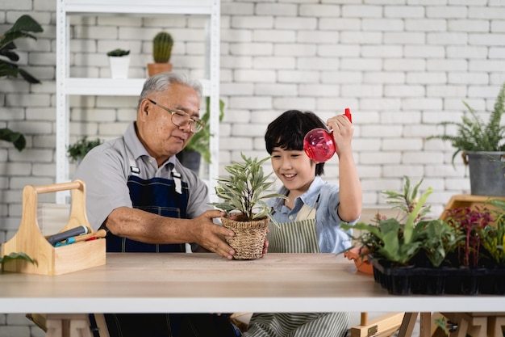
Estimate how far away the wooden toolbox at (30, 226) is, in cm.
192.6
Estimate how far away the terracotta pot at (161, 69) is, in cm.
411.7
